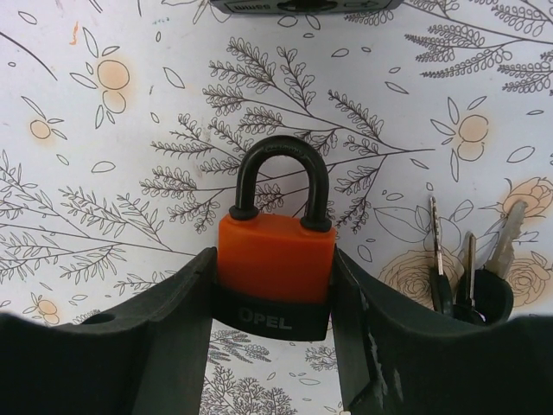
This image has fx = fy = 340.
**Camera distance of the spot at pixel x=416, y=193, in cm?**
13.7 centimetres

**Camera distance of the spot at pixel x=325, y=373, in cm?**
18.0 centimetres

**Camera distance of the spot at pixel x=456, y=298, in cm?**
14.9 centimetres

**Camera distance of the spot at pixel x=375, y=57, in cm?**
11.9 centimetres

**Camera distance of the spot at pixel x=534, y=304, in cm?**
15.3 centimetres

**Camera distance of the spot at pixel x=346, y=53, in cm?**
12.0 centimetres

